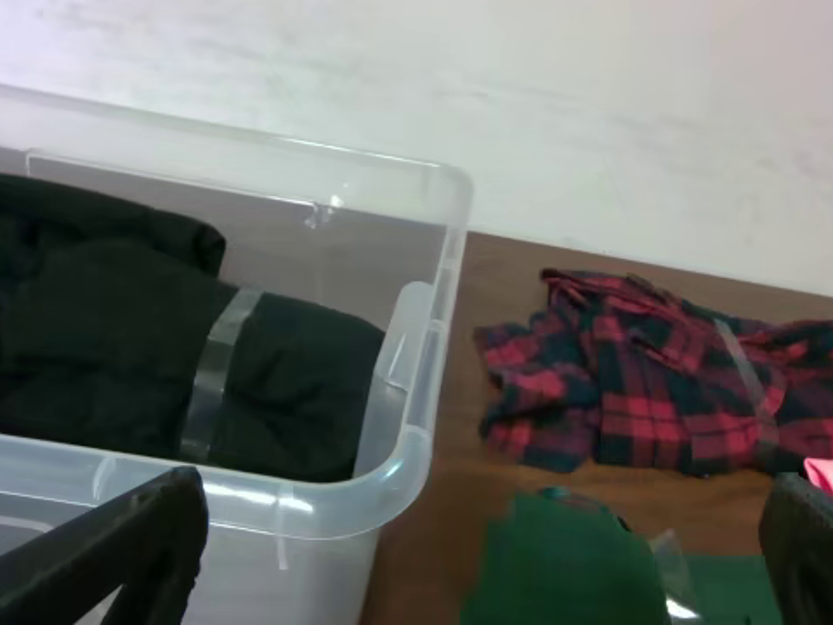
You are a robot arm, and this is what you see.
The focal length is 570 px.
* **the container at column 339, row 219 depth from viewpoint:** 36.8 cm
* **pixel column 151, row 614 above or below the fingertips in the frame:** below
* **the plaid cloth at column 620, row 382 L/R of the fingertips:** right
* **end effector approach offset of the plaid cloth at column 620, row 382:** 23.2 cm
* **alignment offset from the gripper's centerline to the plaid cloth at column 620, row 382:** right 8.5 cm and down 11.7 cm
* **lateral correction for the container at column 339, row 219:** left
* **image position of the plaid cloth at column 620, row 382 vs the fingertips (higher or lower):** higher
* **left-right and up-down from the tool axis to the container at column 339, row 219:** left 9.6 cm and down 2.8 cm
